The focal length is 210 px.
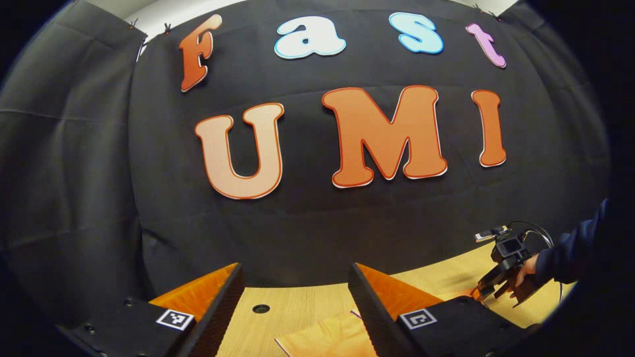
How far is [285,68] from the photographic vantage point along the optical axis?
0.594 m

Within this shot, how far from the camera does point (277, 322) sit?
461 mm

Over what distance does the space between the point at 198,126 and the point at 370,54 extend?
660 millimetres

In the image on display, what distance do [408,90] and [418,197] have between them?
393 millimetres

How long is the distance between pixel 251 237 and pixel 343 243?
30.8 centimetres

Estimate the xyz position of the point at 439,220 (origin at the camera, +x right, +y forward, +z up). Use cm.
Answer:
(43.0, 63.2, -16.5)

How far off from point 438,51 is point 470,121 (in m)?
0.326

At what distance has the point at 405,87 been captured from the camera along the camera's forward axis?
0.586 meters

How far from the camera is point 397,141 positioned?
0.600 meters

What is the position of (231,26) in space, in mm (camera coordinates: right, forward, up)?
(-330, 590, 713)

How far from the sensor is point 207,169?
640mm

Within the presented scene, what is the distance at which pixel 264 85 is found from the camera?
60.6 cm

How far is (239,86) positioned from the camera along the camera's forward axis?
2.016 feet

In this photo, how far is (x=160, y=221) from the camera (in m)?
0.604

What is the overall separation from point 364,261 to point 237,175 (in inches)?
21.16

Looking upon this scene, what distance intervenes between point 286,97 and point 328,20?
0.402 metres

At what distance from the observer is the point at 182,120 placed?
2.070 ft

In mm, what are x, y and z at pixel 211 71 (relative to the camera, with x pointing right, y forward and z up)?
(-385, 619, 460)
